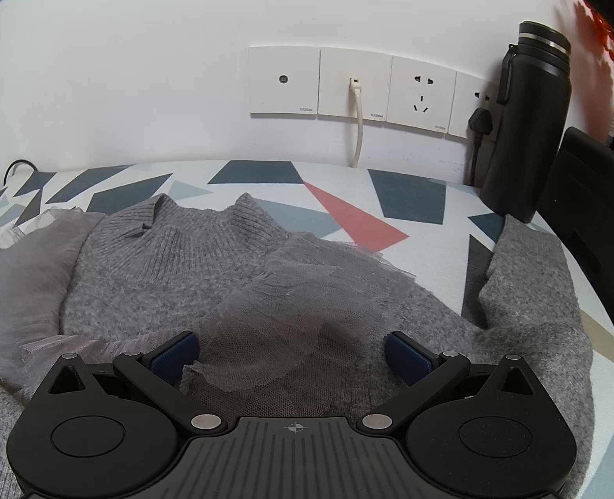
Q: Depth of point column 484, row 260 from the viewer?
A: 22.7 centimeters.
Q: Looking at this photo, is point column 274, row 173 or point column 271, row 334 farther from where the picture was taken?
A: Point column 274, row 173.
Q: Is point column 98, row 278 nearer the camera than point column 243, row 188, or is it the reverse?
A: Point column 98, row 278.
Q: Say the depth of point column 435, row 45.
A: 26.6 centimeters.
Q: Give the depth of point column 208, row 201 relative to the camera.
A: 27.9 centimeters.
